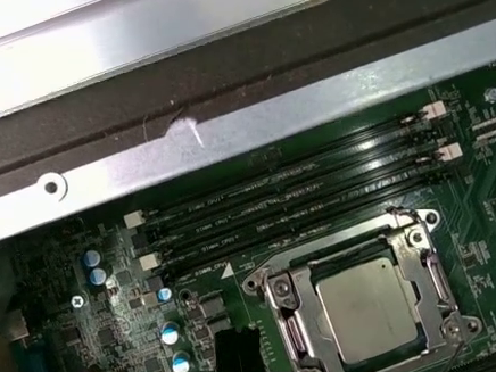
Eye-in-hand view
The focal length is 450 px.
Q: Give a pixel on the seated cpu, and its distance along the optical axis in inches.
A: (x=368, y=307), 8.3 inches
